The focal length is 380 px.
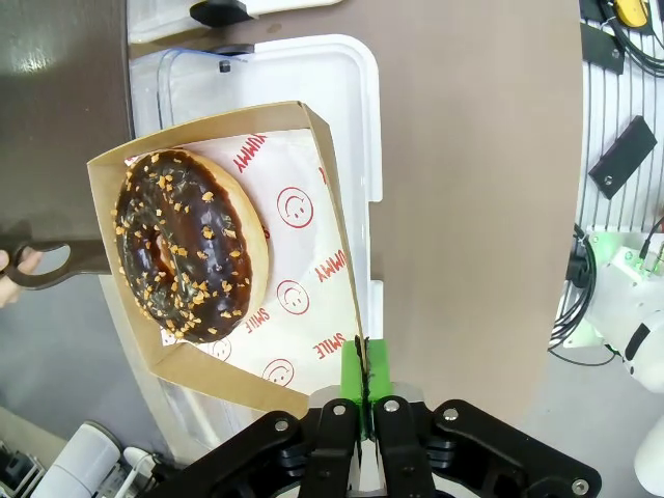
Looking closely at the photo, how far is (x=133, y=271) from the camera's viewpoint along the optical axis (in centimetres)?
15.4

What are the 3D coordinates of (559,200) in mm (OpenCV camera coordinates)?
(277, -64, 394)

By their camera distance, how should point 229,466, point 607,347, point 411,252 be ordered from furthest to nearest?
1. point 607,347
2. point 411,252
3. point 229,466

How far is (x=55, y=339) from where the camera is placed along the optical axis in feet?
6.509

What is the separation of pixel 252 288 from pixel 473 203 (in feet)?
1.111

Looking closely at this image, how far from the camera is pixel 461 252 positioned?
43.9cm

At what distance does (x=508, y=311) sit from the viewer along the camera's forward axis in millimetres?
461

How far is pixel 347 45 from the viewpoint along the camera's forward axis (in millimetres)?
341

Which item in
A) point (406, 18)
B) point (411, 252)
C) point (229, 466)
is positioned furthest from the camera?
point (411, 252)

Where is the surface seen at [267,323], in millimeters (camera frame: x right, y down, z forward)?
(-29, 32, 167)

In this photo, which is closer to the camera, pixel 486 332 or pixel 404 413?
pixel 404 413

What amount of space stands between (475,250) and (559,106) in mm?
204

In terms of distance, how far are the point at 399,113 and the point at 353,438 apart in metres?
0.364

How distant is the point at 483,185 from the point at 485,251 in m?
0.083

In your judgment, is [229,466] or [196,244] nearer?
[229,466]

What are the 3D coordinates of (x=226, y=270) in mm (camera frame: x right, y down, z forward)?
(-40, 6, 139)

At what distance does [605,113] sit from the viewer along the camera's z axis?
46.1 cm

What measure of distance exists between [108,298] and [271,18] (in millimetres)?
1825

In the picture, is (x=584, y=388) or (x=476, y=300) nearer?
(x=476, y=300)

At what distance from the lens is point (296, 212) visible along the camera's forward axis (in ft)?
0.474

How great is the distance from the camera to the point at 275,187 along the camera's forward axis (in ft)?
0.470

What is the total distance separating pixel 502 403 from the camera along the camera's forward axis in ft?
1.719

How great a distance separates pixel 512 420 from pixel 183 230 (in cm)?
61.3
